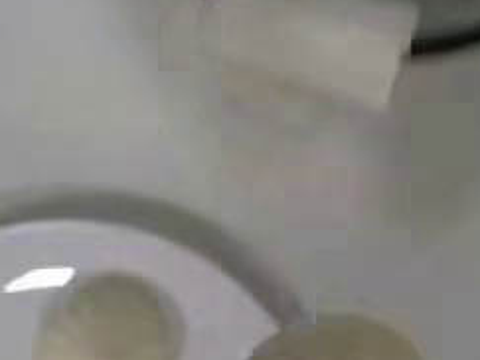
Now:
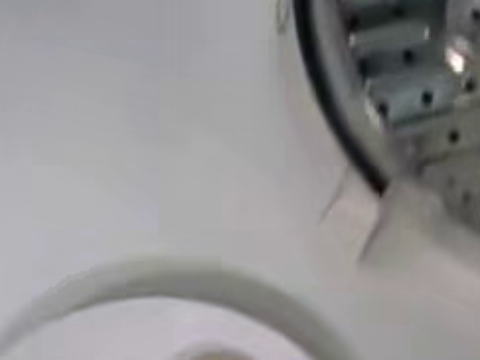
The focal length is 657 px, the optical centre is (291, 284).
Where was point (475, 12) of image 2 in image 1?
out of view
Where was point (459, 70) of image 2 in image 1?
out of view
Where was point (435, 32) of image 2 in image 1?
out of view
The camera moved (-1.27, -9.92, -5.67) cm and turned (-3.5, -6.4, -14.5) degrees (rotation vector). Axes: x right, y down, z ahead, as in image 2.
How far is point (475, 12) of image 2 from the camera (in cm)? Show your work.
Match in image 1: out of view, so can't triangulate
Depth ≈ 33.7 cm
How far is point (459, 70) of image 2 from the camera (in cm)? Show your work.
Match in image 1: out of view, so can't triangulate
Depth ≈ 34.0 cm
